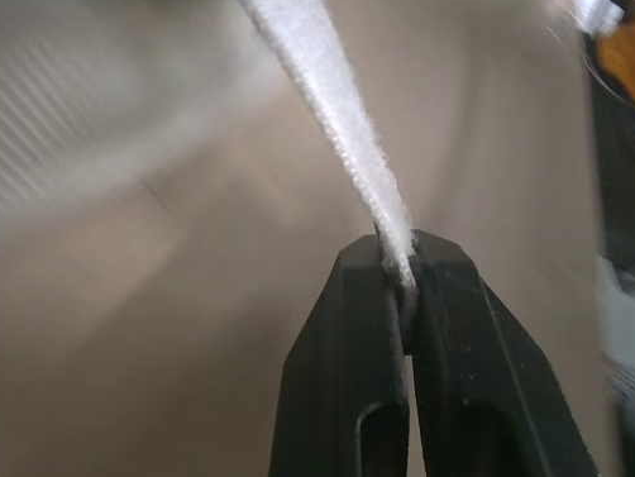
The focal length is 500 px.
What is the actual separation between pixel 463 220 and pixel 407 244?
6.2 centimetres

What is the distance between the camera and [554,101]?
0.205 metres

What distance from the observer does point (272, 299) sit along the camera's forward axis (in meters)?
0.098

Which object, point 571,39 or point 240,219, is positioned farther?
point 571,39

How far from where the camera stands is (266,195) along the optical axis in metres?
0.110

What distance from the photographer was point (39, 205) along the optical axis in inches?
3.35

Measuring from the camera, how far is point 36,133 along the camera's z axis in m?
0.088

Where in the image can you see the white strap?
(310, 44)

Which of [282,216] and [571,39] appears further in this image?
[571,39]

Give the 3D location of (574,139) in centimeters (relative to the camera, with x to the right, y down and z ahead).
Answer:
(10.7, -4.1, 19.9)

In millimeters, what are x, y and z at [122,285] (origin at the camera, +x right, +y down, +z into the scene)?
(-33, 8, 87)

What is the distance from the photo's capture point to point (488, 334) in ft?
0.215

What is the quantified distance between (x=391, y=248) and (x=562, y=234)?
0.105m

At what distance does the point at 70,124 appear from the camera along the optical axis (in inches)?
3.62

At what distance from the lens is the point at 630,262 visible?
0.861 m

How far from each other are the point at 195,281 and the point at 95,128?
3.4 centimetres

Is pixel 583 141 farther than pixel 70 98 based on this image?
Yes
